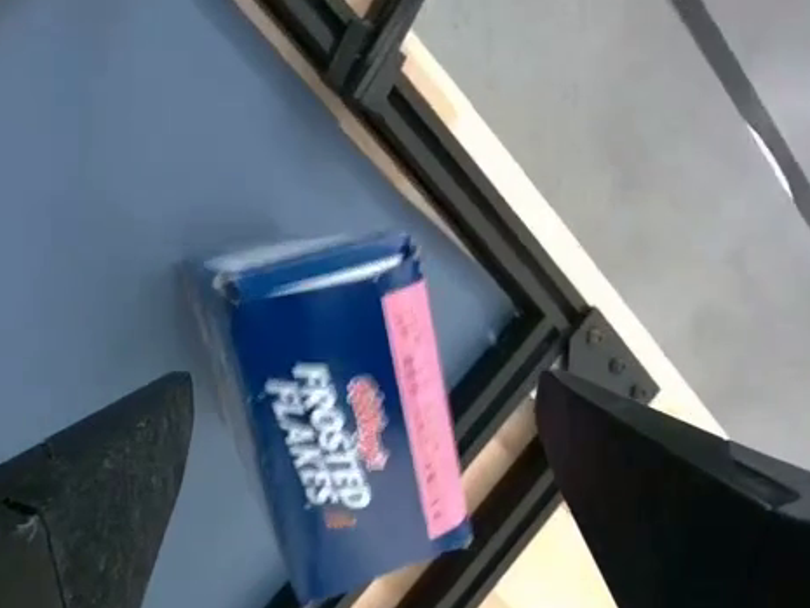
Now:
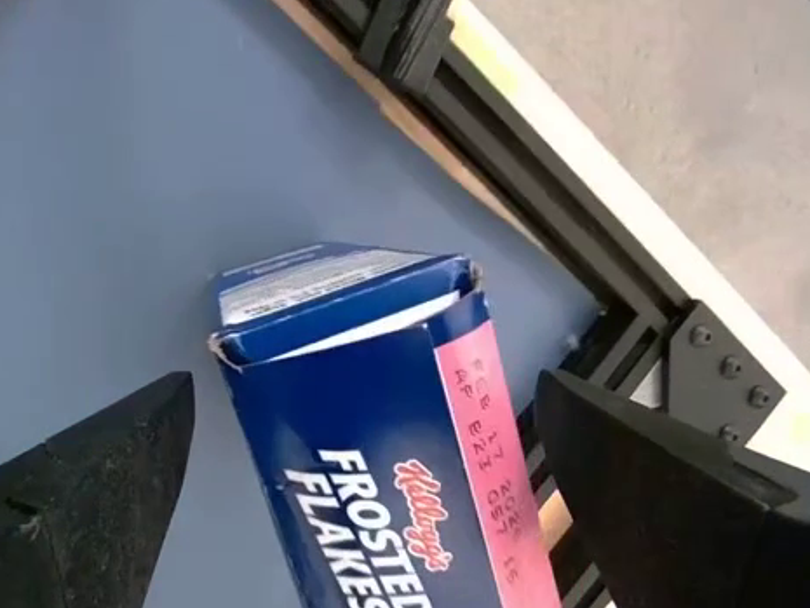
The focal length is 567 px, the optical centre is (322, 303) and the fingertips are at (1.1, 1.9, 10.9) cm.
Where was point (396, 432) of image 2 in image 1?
[349, 358]
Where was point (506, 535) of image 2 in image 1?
[427, 447]
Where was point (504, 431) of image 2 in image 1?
[428, 366]
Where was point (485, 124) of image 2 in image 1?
[429, 148]
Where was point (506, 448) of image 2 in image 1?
[429, 379]
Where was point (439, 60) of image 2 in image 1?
[392, 87]
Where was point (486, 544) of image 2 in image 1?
[412, 450]
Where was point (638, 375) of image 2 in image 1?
[542, 367]
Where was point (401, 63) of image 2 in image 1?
[360, 86]
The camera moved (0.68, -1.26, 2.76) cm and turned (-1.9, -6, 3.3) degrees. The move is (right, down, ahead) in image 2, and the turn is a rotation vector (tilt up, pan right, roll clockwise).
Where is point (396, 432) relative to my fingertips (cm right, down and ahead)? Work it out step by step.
Match in image 1: (349, 358)
Lens distortion: small
Corrected for the turn = (349, 358) rotated by (1.9, 6, -3.3) degrees = (411, 336)
Shift in y = 336 − 432 = -96 px
Pixels from centre = 336 − 303 = 33 px
Depth = (focal length × move down − pixels from centre × move ahead) ÷ shift = (567 × (-1.26) − 33 × 2.76) ÷ (-96) = (-714.42 − 91.08) ÷ (-96) = -805.5 ÷ (-96) = 8.4 cm
Right of the camera = (x − centre x) × depth ÷ focal length = (396 − 322) × 8.4 ÷ 567 = 1.1 cm
Down from the camera = (y − centre y) × depth ÷ focal length = (432 − 303) × 8.4 ÷ 567 = 1.9 cm
Offset = (right, down, depth) − fingertips = (1.1, 1.9, 8.4) − (1.1, 1.9, 10.9) = (0.0, 0.0, -2.5) cm
Between the fingers? yes
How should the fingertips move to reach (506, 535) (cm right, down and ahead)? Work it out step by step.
Match in image 1: (427, 447)
Lens distortion: small
Corrected for the turn = (427, 447) rotated by (1.9, 6, -3.3) degrees = (497, 423)
Shift in y = 423 − 535 = -112 px
Pixels from centre = 423 − 303 = 120 px
Depth = (focal length × move down − pixels from centre × move ahead) ÷ shift = (567 × (-1.26) − 120 × 2.76) ÷ (-112) = (-714.42 − 331.2) ÷ (-112) = -1045.62 ÷ (-112) = 9.3 cm
Right of the camera = (x − centre x) × depth ÷ focal length = (506 − 322) × 9.3 ÷ 567 = 3.0 cm
Down from the camera = (y − centre y) × depth ÷ focal length = (535 − 303) × 9.3 ÷ 567 = 3.8 cm
Offset = (right, down, depth) − fingertips = (3.0, 3.8, 9.3) − (1.1, 1.9, 10.9) = (1.9, 1.9, -1.6) cm
Between the fingers? maybe
